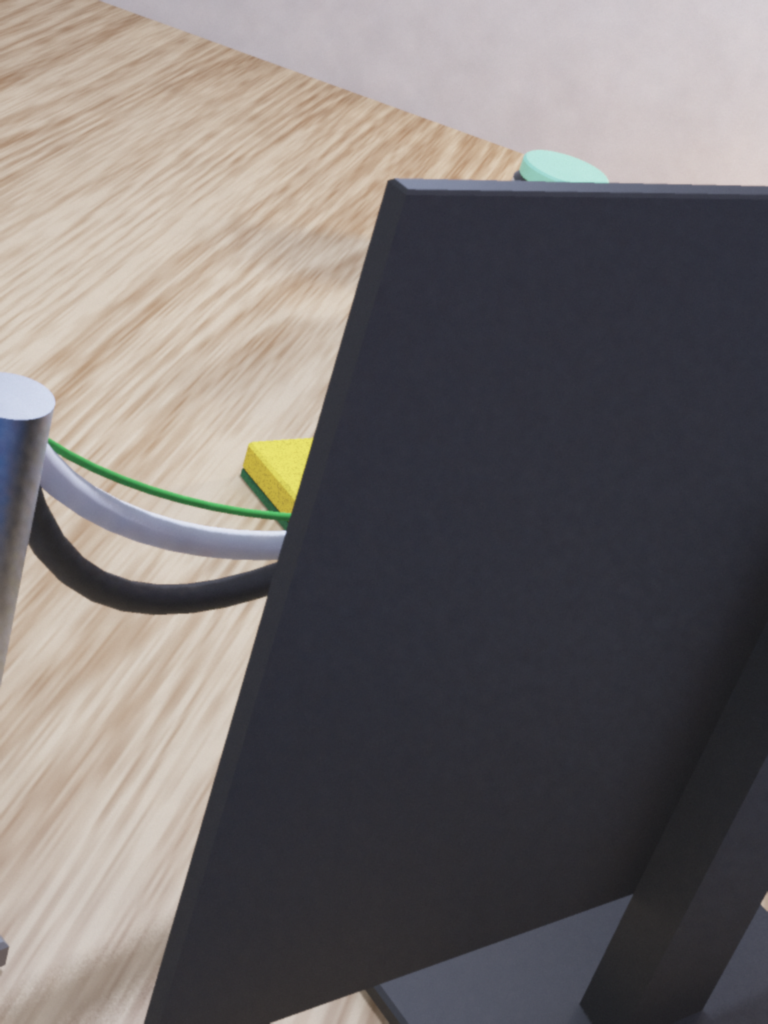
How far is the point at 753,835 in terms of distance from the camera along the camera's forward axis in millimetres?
639

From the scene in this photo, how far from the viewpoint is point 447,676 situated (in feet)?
1.644

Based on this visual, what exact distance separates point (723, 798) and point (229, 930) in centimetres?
21.2

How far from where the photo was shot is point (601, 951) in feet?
2.410

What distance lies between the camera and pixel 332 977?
0.570m

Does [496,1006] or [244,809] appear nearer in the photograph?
[244,809]

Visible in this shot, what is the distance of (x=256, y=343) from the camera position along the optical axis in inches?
46.57

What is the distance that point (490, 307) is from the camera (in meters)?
0.415

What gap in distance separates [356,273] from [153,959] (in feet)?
2.553

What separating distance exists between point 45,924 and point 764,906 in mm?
360

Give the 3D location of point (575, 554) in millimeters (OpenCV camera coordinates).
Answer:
(60, 13, 502)

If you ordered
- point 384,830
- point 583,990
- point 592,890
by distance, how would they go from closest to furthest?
point 384,830 < point 592,890 < point 583,990

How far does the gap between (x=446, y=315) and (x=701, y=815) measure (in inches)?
11.93

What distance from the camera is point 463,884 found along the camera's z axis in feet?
1.918

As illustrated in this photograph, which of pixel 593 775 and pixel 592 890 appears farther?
pixel 592 890

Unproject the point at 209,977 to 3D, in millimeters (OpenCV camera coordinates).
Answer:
(-57, 152, 524)

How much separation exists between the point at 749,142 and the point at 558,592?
4.206 ft

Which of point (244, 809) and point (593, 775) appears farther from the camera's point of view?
point (593, 775)

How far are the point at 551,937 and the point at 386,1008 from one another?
0.314 ft

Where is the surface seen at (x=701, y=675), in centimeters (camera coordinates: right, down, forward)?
(11.8, 6.1, 59.5)

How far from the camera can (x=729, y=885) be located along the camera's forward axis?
2.149ft

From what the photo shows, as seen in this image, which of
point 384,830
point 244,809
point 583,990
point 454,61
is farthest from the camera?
point 454,61

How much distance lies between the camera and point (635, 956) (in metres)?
0.672
